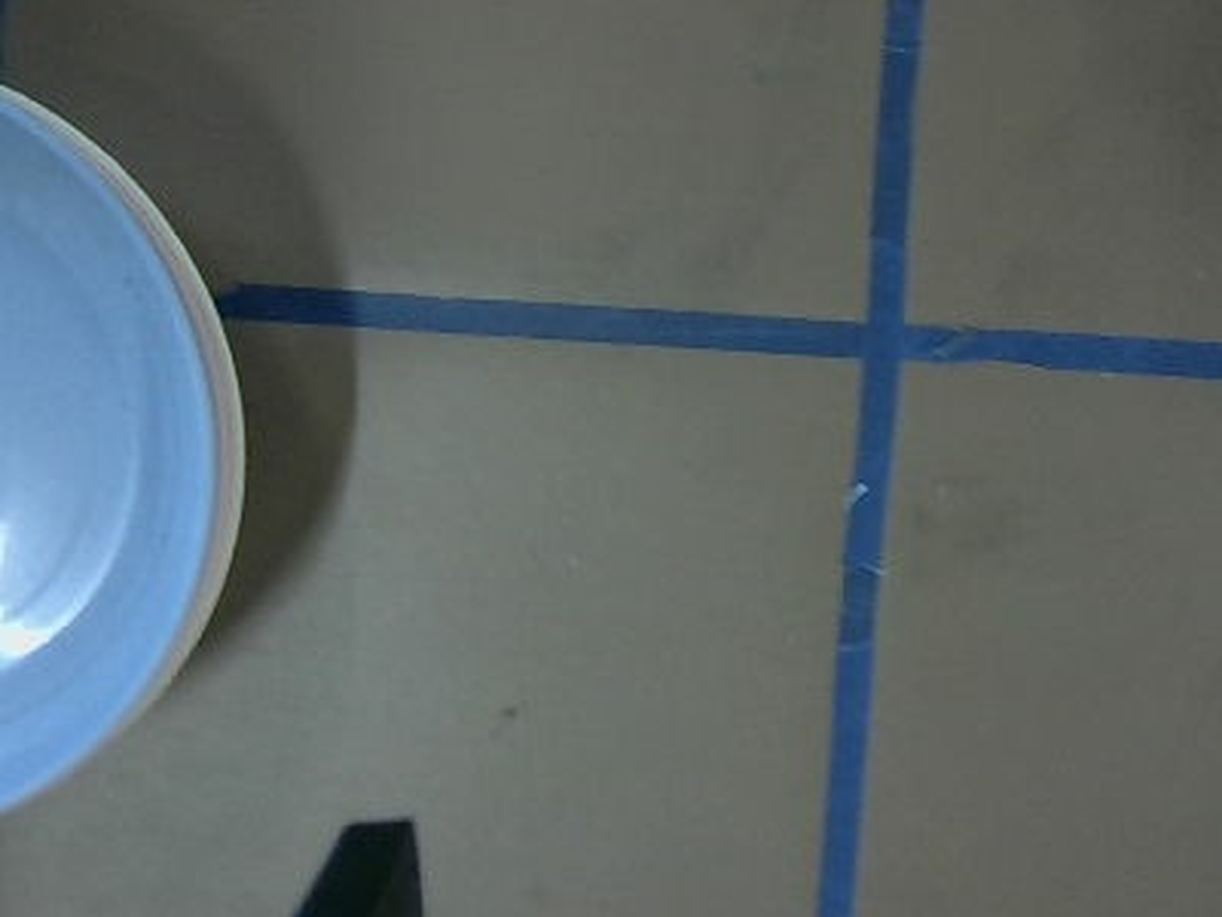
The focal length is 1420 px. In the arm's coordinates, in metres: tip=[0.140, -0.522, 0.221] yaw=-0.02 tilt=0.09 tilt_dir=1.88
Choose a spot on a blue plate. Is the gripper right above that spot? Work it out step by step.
Blue plate: pixel (4, 438)
Going straight down, the gripper lands at: (811, 522)
Gap right in the image ≈ -0.219 m
Gap up in the image ≈ 0.029 m
Image right, in the arm's axes = (cos(yaw), sin(yaw)) = (cos(-0.02), sin(-0.02)) = (1.000, -0.020)
Image up, in the arm's axes = (-sin(yaw), cos(yaw)) = (0.020, 1.000)
Move = gap right × image right + gap up × image up = -0.219 × (1.000, -0.020) + 0.029 × (0.020, 1.000) = (-0.218, 0.033) m
Target = tip + move = (0.140, -0.522) + (-0.218, 0.033) = (-0.078, -0.489) m
Length of the move = √((-0.218)² + 0.033²) = 0.220 m
Lined up (within 0.02 m)? 0.220 ≥ 0.02, so no
